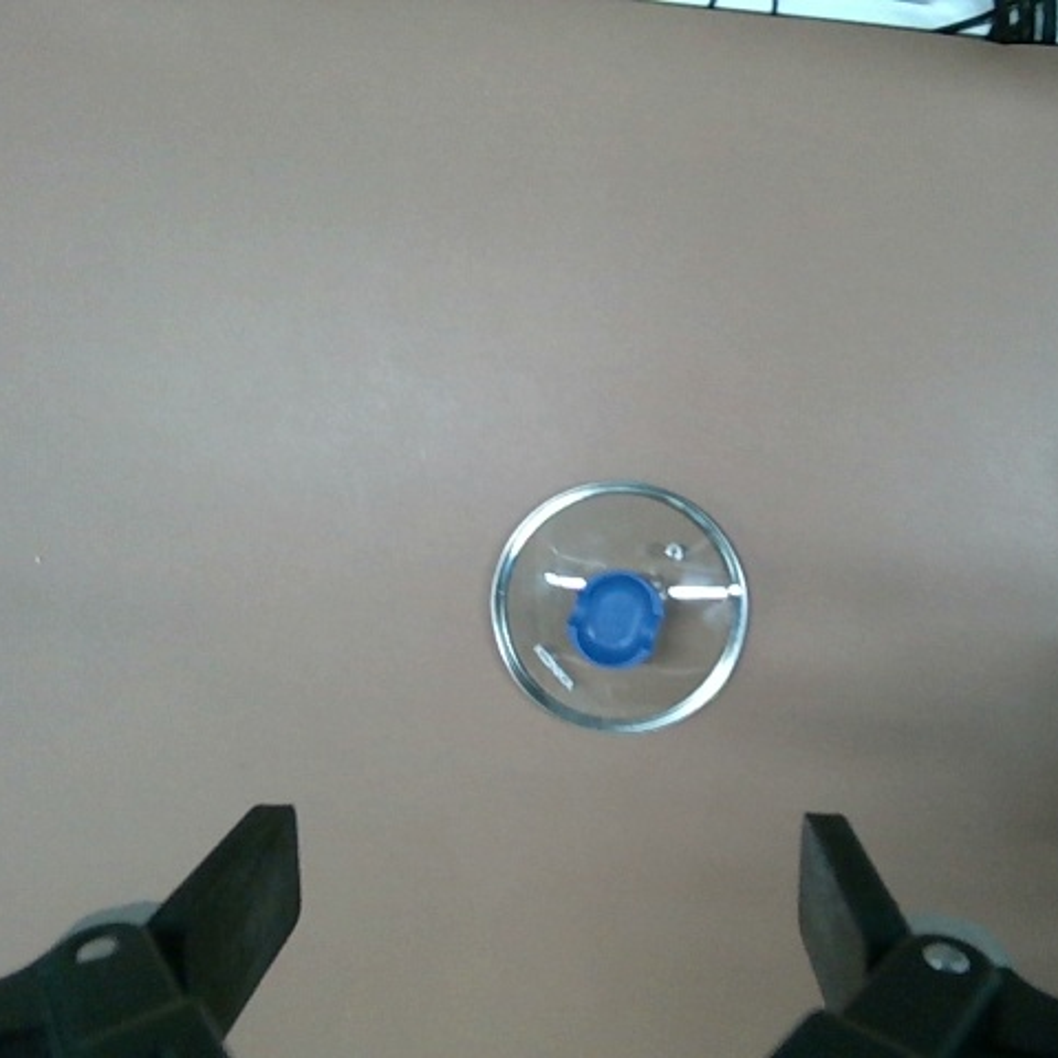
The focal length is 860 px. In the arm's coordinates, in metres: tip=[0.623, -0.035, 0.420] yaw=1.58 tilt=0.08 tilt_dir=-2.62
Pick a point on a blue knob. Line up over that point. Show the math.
Blue knob: at (620, 611)
Where the gripper would land: (612, 628)
Error right in the picture: about 0.005 m
Error up in the picture: about 0.010 m
Picture right, in the arm's axes = (cos(yaw), sin(yaw)) = (cos(1.58), sin(1.58)) = (-0.009, 1.000)
Picture up, in the arm's axes = (-sin(yaw), cos(yaw)) = (-1.000, -0.009)
Move = error right * picture right + error up * picture up = 0.005 * (-0.009, 1.000) + 0.010 * (-1.000, -0.009) = (-0.010, 0.005) m
Target = tip + move = (0.623, -0.035) + (-0.010, 0.005) = (0.613, -0.030) m
Length of the move = sqrt((-0.010)^2 + 0.005^2) = 0.011 m
Already lined up (within 0.02 m)? 0.011 < 0.02, so yes
